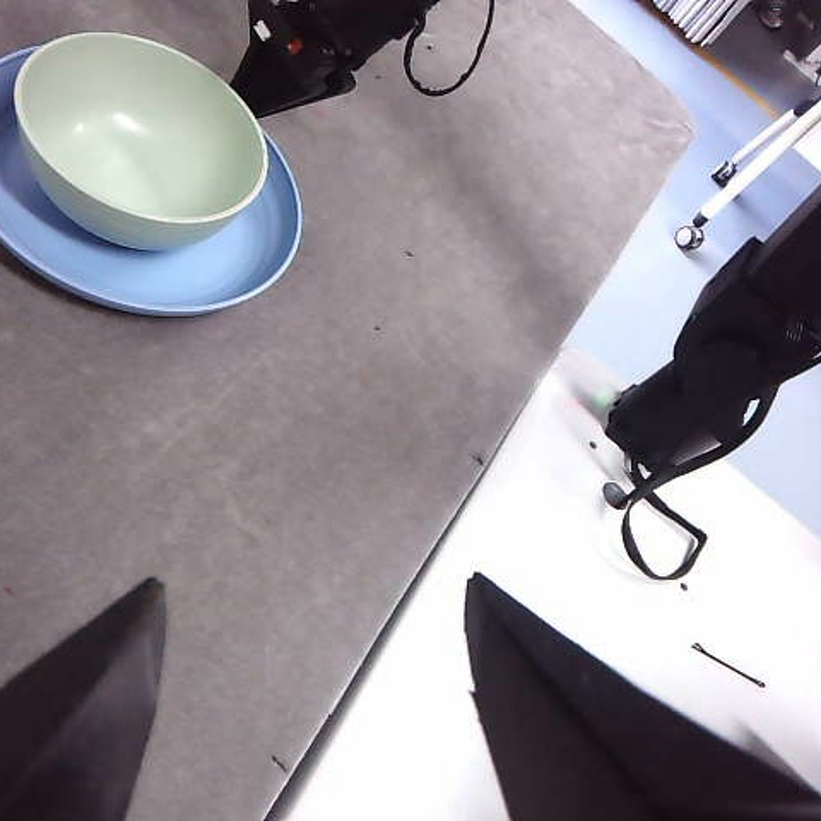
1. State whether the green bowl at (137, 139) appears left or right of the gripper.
left
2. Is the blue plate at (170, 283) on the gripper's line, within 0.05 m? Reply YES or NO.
NO
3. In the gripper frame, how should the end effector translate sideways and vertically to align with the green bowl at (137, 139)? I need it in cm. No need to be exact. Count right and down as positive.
-11, -6
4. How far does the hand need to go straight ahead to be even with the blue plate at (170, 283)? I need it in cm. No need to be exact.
34
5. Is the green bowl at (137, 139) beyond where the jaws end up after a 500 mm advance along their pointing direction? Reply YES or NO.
NO
